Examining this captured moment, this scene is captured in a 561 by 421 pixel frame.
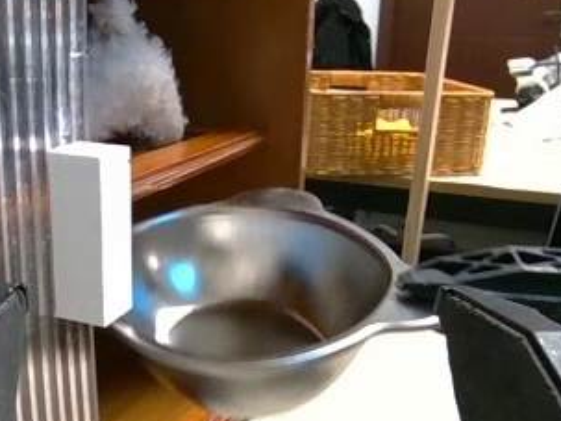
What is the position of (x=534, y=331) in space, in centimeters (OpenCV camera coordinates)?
(3.0, 1.4, 9.0)

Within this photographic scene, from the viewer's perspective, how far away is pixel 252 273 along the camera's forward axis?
363 millimetres

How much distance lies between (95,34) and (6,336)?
0.33 m

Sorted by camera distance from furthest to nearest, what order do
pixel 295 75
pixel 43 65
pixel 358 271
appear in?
pixel 295 75 → pixel 358 271 → pixel 43 65

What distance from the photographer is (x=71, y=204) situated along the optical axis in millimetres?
243

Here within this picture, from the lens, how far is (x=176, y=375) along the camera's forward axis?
263 millimetres

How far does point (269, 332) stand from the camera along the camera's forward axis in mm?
337

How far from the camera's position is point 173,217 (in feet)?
1.15

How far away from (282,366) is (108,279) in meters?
0.07

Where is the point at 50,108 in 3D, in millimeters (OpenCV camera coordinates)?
(-77, -34, 242)

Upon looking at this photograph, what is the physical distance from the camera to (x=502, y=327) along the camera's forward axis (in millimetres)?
95

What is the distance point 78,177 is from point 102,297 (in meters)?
0.04

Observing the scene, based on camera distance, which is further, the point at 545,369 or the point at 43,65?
the point at 43,65

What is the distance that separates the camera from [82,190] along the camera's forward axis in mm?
241

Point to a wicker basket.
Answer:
[391, 123]

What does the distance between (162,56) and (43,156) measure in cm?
19.7

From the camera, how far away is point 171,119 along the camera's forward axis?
0.43 m
